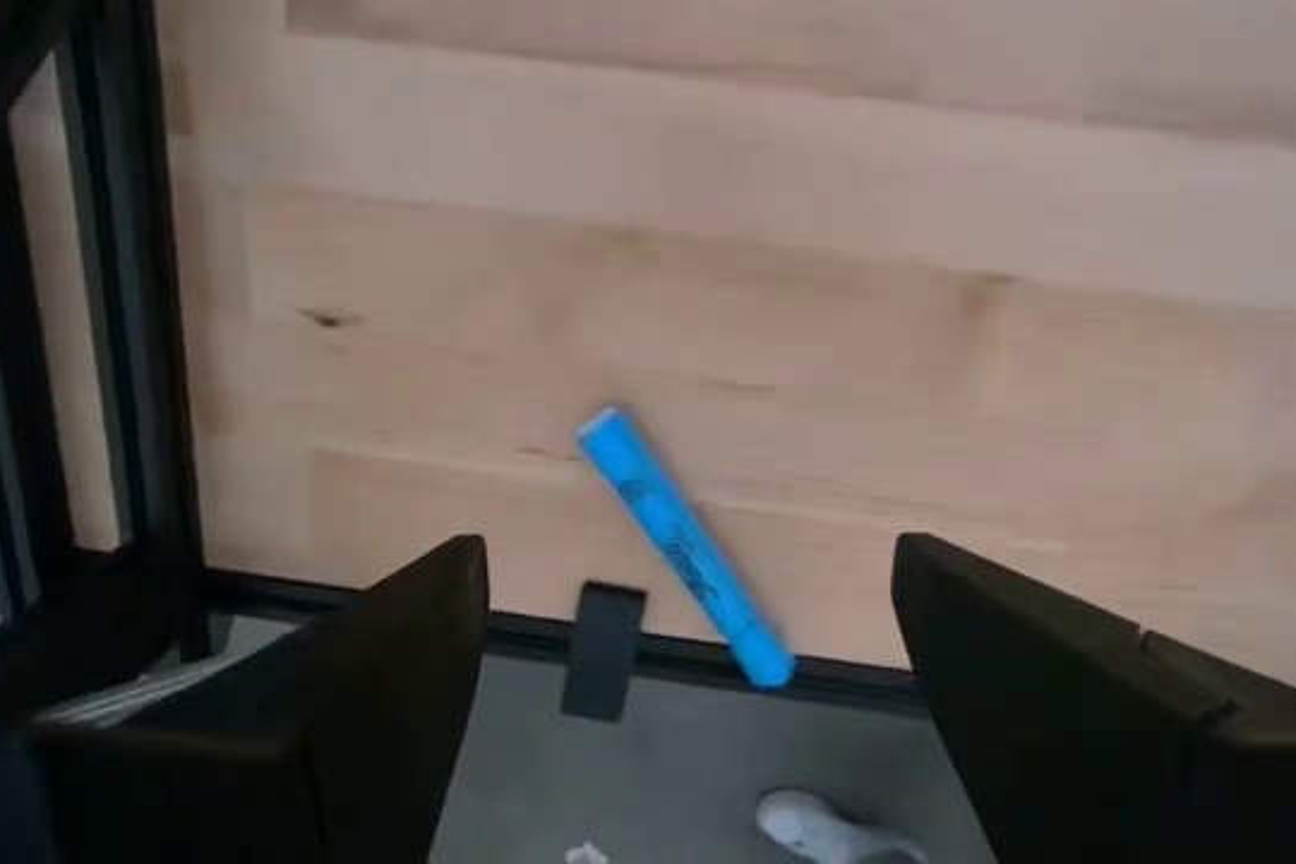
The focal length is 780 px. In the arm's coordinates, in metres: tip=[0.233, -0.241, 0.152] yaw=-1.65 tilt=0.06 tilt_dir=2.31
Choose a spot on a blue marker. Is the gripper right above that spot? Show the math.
Blue marker: at (613, 445)
Where the gripper would land: (678, 304)
Error right in the image ≈ -0.022 m
Error up in the image ≈ -0.048 m
Image right, in the arm's axes = (cos(yaw), sin(yaw)) = (cos(-1.65), sin(-1.65)) = (-0.079, -0.997)
Image up, in the arm's axes = (-sin(yaw), cos(yaw)) = (0.997, -0.079)
Move = error right × image right + error up × image up = -0.022 × (-0.079, -0.997) + (-0.048) × (0.997, -0.079) = (-0.046, 0.026) m
Target = tip + move = (0.233, -0.241) + (-0.046, 0.026) = (0.187, -0.215) m
Distance to move = √((-0.046)² + 0.026²) = 0.053 m
Lined up (within 0.02 m)? 0.053 ≥ 0.02, so no
